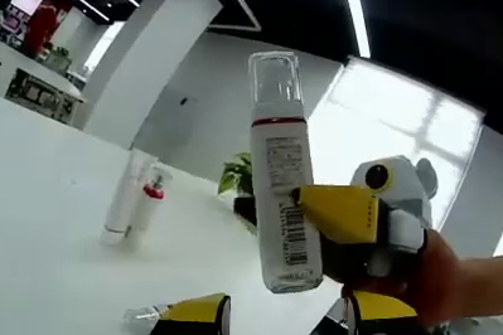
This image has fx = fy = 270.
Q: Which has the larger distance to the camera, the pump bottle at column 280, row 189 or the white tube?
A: the white tube
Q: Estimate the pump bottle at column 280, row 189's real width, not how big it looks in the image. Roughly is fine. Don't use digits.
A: one inch
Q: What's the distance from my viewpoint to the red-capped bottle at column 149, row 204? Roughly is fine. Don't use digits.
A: seventeen inches
